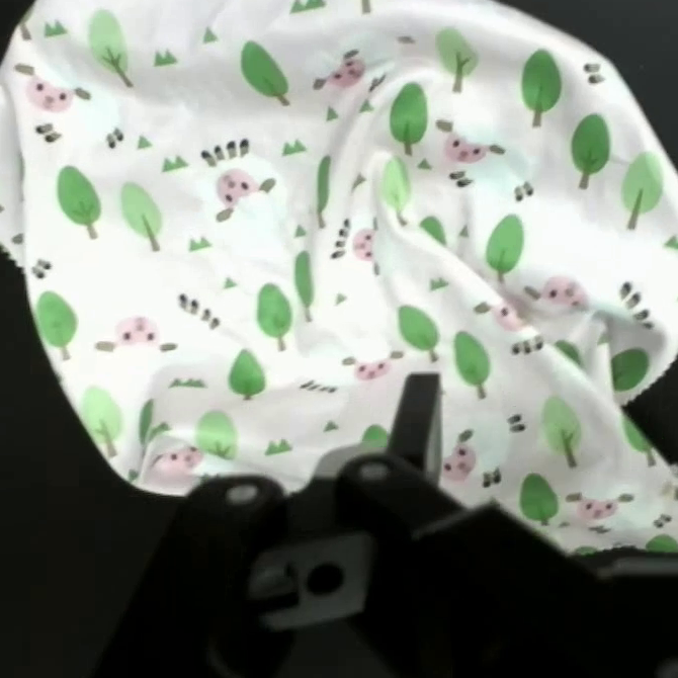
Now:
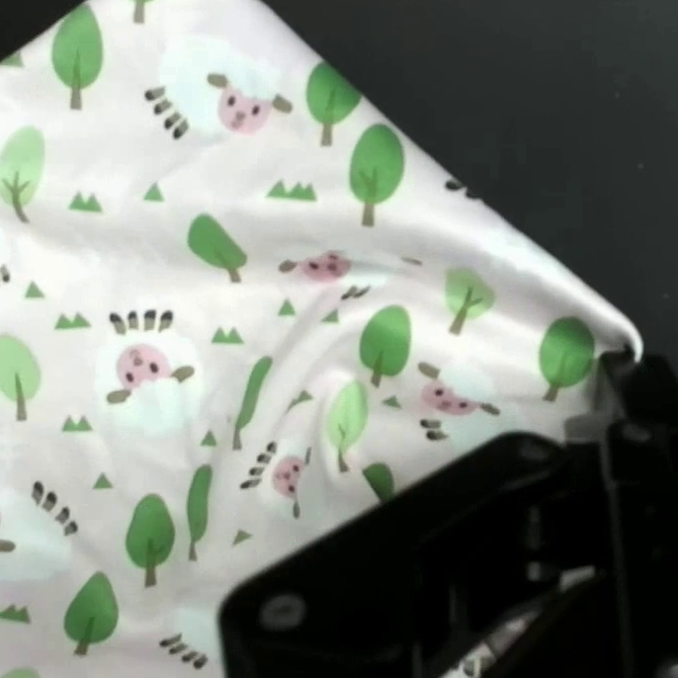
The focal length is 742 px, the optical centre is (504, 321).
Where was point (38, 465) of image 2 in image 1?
[179, 281]
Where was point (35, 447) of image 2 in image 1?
[173, 268]
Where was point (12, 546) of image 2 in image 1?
[175, 346]
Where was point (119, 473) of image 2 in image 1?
[240, 273]
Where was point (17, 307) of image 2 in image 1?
[133, 160]
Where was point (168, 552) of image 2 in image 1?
[290, 323]
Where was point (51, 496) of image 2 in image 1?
[193, 302]
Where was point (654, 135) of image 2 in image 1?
out of view
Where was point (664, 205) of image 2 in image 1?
out of view
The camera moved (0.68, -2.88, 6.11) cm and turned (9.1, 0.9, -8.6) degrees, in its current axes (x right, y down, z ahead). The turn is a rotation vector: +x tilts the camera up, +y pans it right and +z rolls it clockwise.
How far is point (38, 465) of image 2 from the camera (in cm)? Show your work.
Same point in image 1: (179, 281)
Lens distortion: small
With the camera's turn undone = (179, 281) rotated by (-9.1, -0.9, 8.6) degrees = (166, 349)
Disparity in x = 166 - 38 = 128 px
Pixels from centre = 166 - 504 = -338 px
Depth = (focal length · move right - pixels from centre · move ahead) / disparity = (742 · 0.68 - (-338) · 6.11) / 128 = (504.56 - (-2065.18)) / 128 = 2569.74 / 128 = 20.1 cm
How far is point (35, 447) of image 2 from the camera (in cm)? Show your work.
Same point in image 1: (173, 268)
Lens distortion: small
With the camera's turn undone = (173, 268) rotated by (-9.1, -0.9, 8.6) degrees = (163, 336)
Disparity in x = 163 - 35 = 128 px
Pixels from centre = 163 - 504 = -341 px
Depth = (focal length · move right - pixels from centre · move ahead) / disparity = (742 · 0.68 - (-341) · 6.11) / 128 = (504.56 - (-2083.51)) / 128 = 2588.07 / 128 = 20.2 cm
